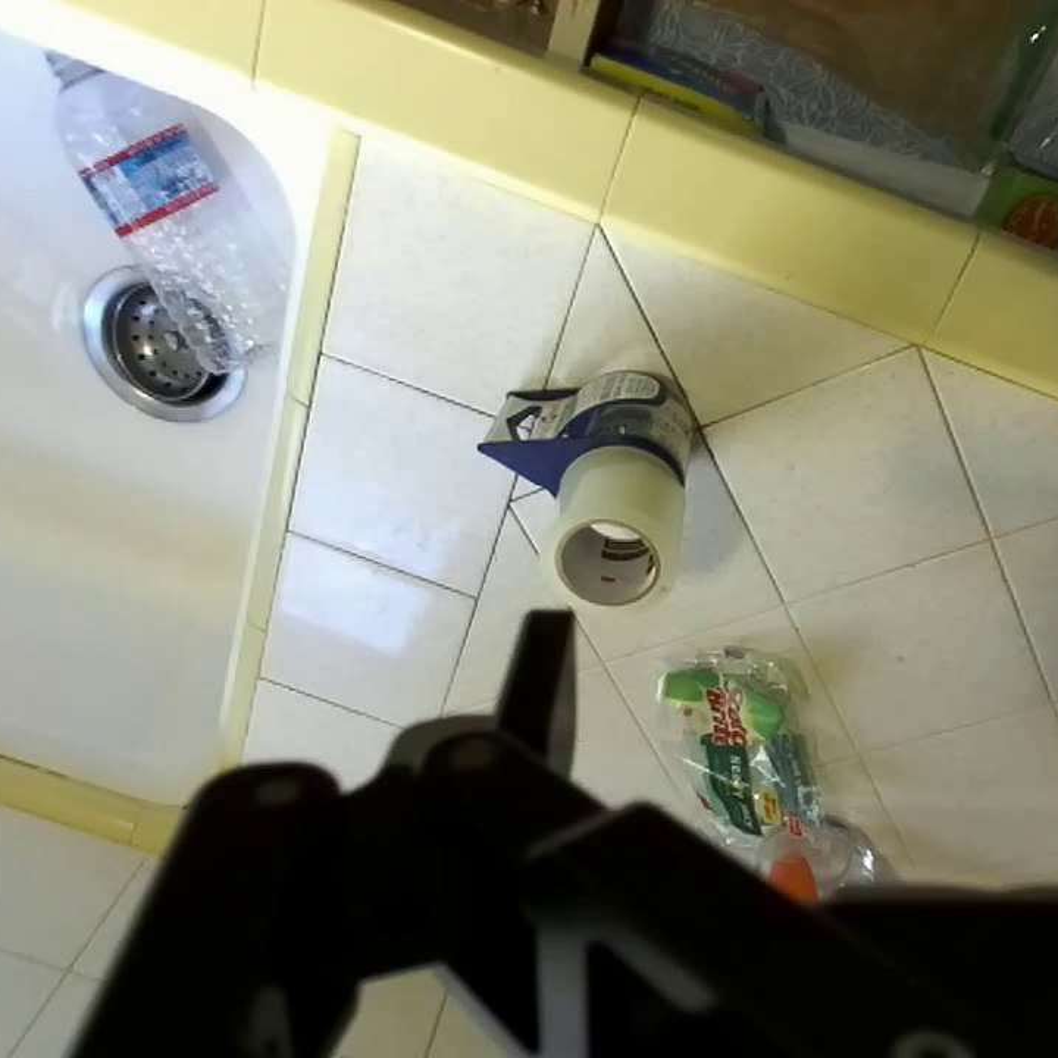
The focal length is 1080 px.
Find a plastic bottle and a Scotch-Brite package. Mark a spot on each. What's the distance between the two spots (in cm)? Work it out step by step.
Plastic bottle: at (155, 174), depth ≈ 62.0 cm
Scotch-Brite package: at (729, 688), depth ≈ 57.0 cm
Gap across the image ≈ 43.6 cm
Depth gap = 62.0 − 57.0 = 5.0 cm
Total distance = √(gap across the image² + depth gap²) = √(43.6² + 5.0²) = 43.9 cm
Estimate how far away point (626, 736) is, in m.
0.625
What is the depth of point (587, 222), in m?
0.475
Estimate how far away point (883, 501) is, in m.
0.523
